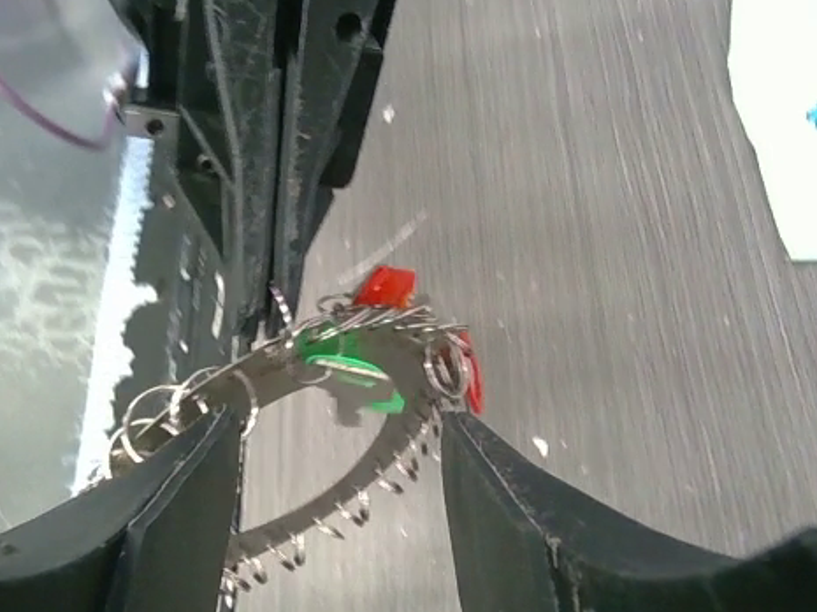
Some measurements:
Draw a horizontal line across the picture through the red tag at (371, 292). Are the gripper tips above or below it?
below
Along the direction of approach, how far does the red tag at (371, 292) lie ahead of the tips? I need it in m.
about 0.058 m
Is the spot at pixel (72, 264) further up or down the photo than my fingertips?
up
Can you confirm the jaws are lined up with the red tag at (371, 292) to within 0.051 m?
yes
